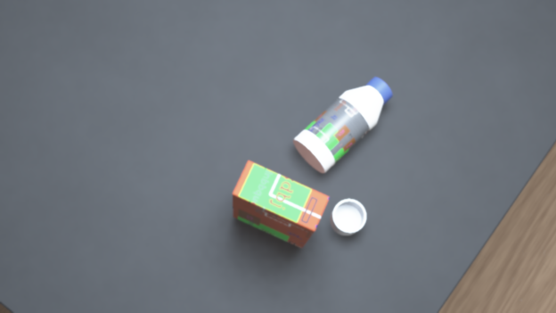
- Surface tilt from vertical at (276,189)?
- Approximately 90°.
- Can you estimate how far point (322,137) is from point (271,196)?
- Approximately 0.132 m.
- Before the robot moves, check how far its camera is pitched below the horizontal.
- Approximately 76°.
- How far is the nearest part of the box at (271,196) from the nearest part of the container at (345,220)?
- Approximately 0.017 m.
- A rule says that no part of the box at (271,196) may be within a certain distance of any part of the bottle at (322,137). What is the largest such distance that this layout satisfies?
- Approximately 0.047 m.
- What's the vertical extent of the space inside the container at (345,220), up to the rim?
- Approximately 0.023 m.
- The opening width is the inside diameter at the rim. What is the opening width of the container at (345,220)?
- Approximately 0.032 m.
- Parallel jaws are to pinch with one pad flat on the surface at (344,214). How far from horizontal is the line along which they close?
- Approximately 90°.
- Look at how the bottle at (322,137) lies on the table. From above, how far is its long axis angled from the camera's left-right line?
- Approximately 44°.
